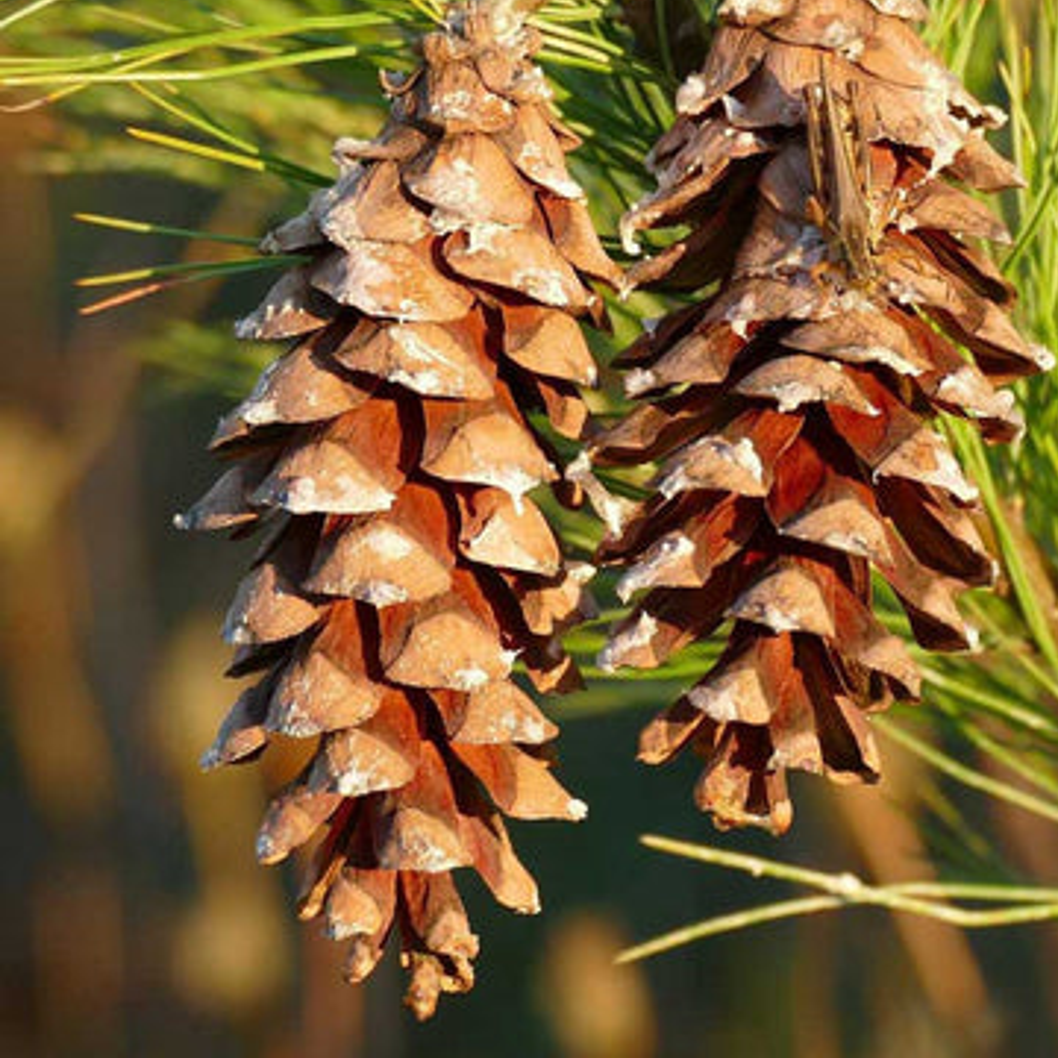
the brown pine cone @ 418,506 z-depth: 36.4 centimeters
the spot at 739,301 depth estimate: 35.9 centimeters
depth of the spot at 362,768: 35.7 centimeters
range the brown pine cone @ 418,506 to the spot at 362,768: 3.6 centimeters
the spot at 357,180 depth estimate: 36.5 centimeters
